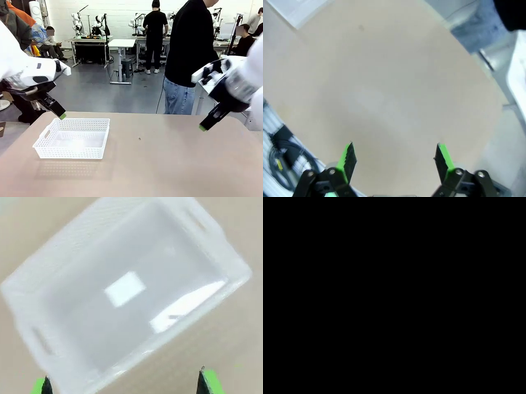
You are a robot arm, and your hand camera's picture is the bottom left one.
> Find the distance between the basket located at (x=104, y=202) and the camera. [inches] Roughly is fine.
14in
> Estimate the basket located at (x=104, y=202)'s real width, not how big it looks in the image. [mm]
214mm
